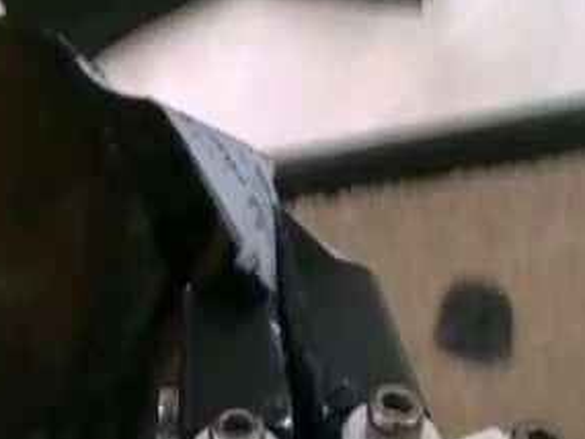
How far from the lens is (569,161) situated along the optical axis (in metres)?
0.66

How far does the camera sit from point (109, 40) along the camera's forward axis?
1.675ft

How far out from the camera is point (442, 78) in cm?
60.3

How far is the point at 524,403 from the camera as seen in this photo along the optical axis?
1.853 ft

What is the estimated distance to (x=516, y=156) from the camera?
0.66m

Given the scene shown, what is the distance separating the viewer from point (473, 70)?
60.0cm

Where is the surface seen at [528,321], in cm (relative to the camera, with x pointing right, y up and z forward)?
(19.8, -6.6, 60.0)

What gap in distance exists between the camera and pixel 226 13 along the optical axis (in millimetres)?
549

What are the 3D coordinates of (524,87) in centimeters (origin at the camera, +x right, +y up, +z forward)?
(19.8, 8.6, 61.4)

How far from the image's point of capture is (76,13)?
49.0 cm

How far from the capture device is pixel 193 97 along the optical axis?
0.60 metres
